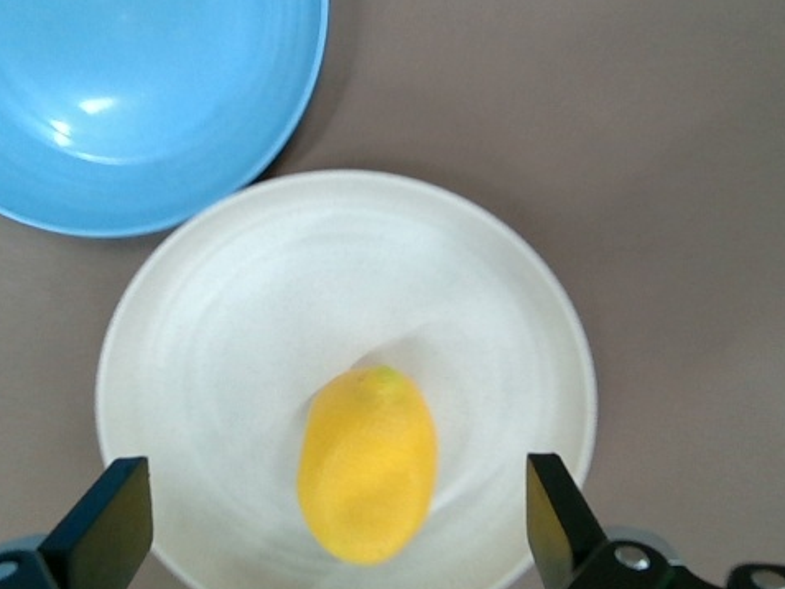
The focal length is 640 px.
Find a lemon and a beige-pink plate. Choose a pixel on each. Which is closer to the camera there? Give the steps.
Lemon: at (371, 463), depth ≈ 24.3 cm
Beige-pink plate: at (262, 282), depth ≈ 28.2 cm
Compare the depths: 24.3 < 28.2
Closer to the camera: lemon
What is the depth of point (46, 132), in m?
0.271
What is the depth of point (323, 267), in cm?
28.2
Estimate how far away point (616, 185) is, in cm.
29.1
